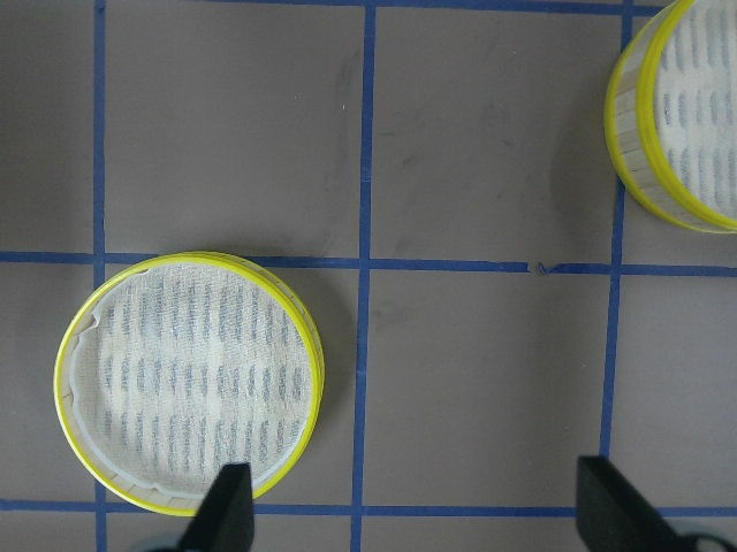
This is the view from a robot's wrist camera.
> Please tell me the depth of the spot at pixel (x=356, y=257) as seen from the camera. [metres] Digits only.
0.497
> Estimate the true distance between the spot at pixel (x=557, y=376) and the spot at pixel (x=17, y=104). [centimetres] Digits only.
56.1
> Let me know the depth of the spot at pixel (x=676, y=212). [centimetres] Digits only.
46.1
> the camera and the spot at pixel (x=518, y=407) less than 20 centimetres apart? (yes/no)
No.
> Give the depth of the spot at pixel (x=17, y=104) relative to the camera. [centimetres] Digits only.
47.9
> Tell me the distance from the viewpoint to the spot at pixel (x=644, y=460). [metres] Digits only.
0.518
